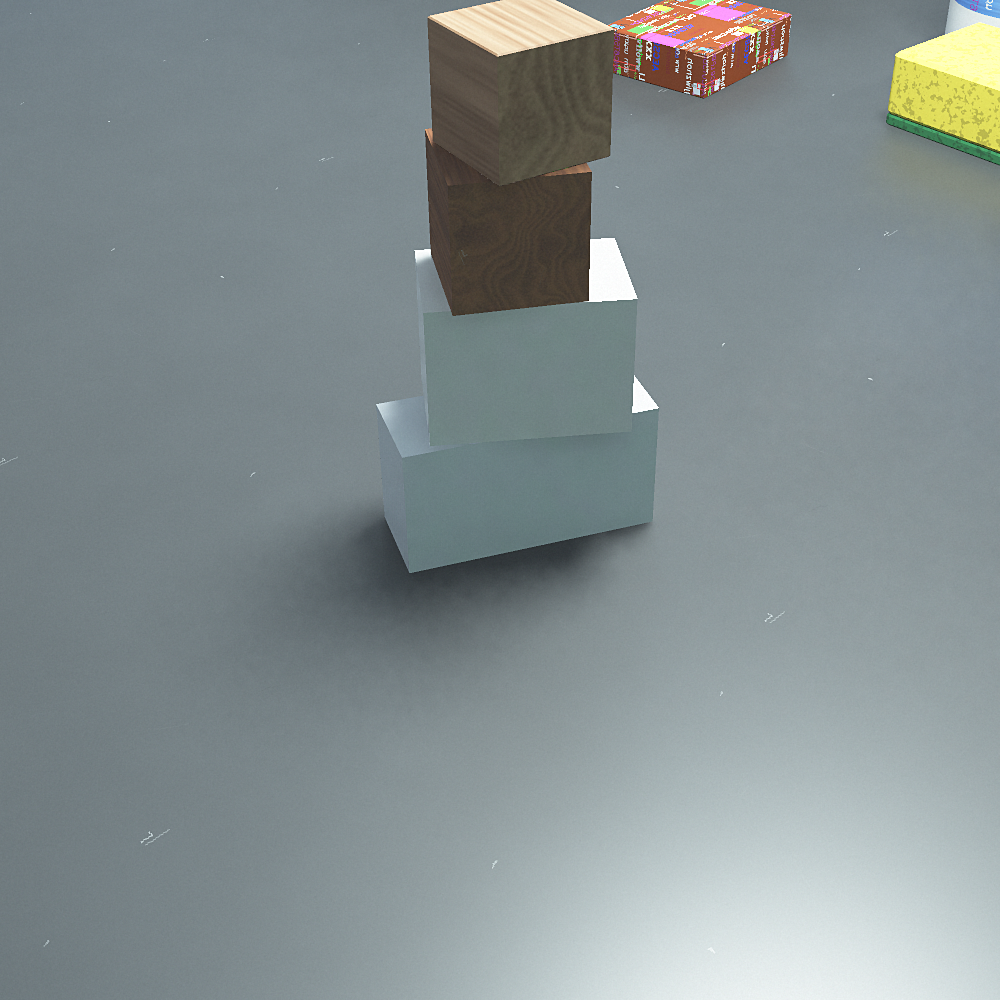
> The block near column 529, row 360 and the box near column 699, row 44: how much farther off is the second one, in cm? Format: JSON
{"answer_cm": 37.9}
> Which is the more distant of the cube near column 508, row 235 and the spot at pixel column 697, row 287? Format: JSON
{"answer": "spot at pixel column 697, row 287"}
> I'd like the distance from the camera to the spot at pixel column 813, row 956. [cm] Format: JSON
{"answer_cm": 38.9}
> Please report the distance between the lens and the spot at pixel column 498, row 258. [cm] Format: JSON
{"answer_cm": 45.5}
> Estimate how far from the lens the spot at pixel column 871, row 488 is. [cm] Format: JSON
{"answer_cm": 55.4}
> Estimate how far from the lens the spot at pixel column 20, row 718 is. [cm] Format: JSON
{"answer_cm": 46.4}
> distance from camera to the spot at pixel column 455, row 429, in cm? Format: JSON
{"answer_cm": 49.2}
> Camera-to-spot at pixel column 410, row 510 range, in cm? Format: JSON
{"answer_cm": 50.3}
